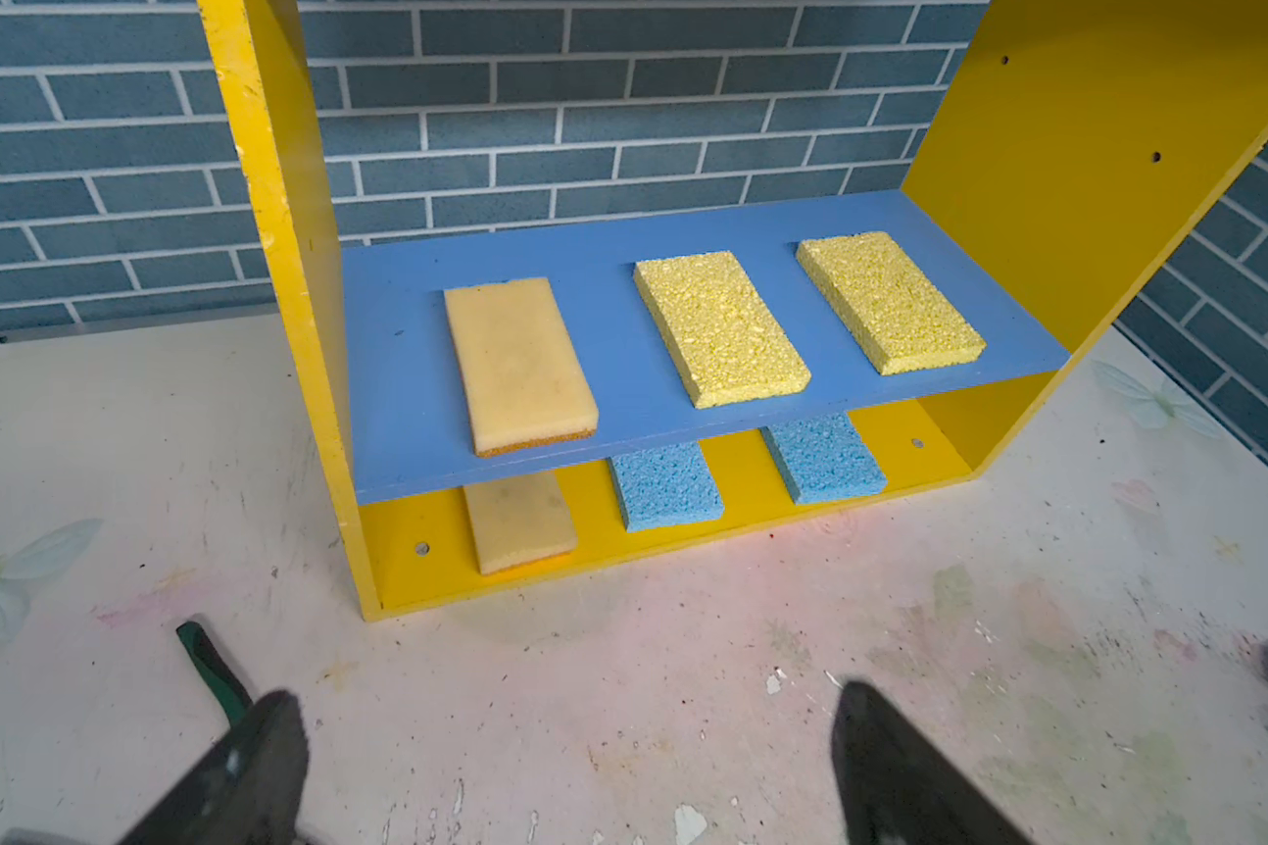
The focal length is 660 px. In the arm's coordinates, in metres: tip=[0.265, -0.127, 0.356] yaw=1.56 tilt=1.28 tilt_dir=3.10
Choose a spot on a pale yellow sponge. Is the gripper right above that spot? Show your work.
Pale yellow sponge: pixel (733, 354)
Going straight down, the gripper lands: below the picture
Error right in the picture ≈ 0.133 m
Error up in the picture ≈ 0.259 m
Picture right, in the arm's axes = (cos(yaw), sin(yaw)) = (cos(1.56), sin(1.56)) = (0.011, 1.000)
Picture up, in the arm's axes = (-sin(yaw), cos(yaw)) = (-1.000, 0.011)
Move = error right × picture right + error up × picture up = 0.133 × (0.011, 1.000) + 0.259 × (-1.000, 0.011) = (-0.258, 0.136) m
New position = tip + move = (0.265, -0.127) + (-0.258, 0.136) = (0.007, 0.009) m
Length of the move = √((-0.258)² + 0.136²) = 0.292 m
Lined up (within 0.02 m)? 0.292 ≥ 0.02, so no
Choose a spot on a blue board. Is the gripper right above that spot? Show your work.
Blue board: pixel (413, 447)
Going straight down, the gripper lands: below the picture
Error right in the picture ≈ -0.059 m
Error up in the picture ≈ 0.196 m
Picture right, in the arm's axes = (cos(yaw), sin(yaw)) = (cos(1.56), sin(1.56)) = (0.011, 1.000)
Picture up, in the arm's axes = (-sin(yaw), cos(yaw)) = (-1.000, 0.011)
Move = error right × picture right + error up × picture up = -0.059 × (0.011, 1.000) + 0.196 × (-1.000, 0.011) = (-0.197, -0.057) m
New position = tip + move = (0.265, -0.127) + (-0.197, -0.057) = (0.068, -0.184) m
Length of the move = √((-0.197)² + (-0.057)²) = 0.205 m
Lined up (within 0.02 m)? 0.205 ≥ 0.02, so no
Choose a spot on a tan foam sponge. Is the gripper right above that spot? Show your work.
Tan foam sponge: pixel (523, 382)
Going straight down, the gripper lands: below the picture
Error right in the picture ≈ 0.001 m
Error up in the picture ≈ 0.226 m
Picture right, in the arm's axes = (cos(yaw), sin(yaw)) = (cos(1.56), sin(1.56)) = (0.011, 1.000)
Picture up, in the arm's axes = (-sin(yaw), cos(yaw)) = (-1.000, 0.011)
Move = error right × picture right + error up × picture up = 0.001 × (0.011, 1.000) + 0.226 × (-1.000, 0.011) = (-0.226, 0.003) m
New position = tip + move = (0.265, -0.127) + (-0.226, 0.003) = (0.039, -0.124) m
Length of the move = √((-0.226)² + 0.003²) = 0.226 m
Lined up (within 0.02 m)? 0.226 ≥ 0.02, so no
